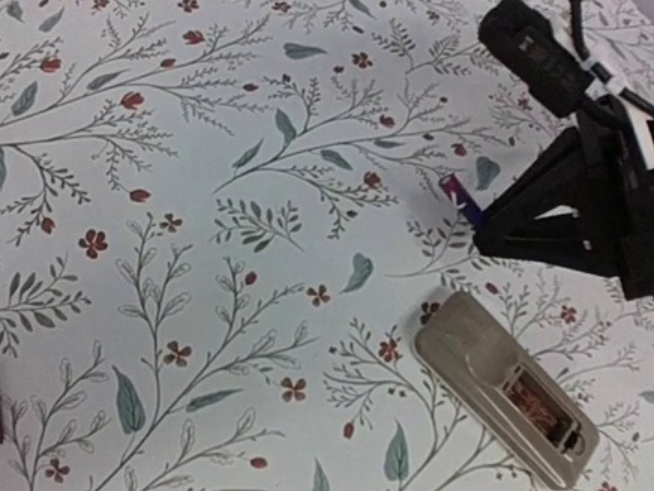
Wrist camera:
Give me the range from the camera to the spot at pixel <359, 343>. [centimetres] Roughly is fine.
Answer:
Roughly 28 cm
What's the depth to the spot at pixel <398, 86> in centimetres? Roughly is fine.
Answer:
Roughly 37 cm
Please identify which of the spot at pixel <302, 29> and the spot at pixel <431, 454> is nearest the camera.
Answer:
The spot at pixel <431, 454>
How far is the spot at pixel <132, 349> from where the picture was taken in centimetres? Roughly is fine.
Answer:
Roughly 25 cm
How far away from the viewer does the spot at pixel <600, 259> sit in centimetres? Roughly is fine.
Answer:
Roughly 23 cm
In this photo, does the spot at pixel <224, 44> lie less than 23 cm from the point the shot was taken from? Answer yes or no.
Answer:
No
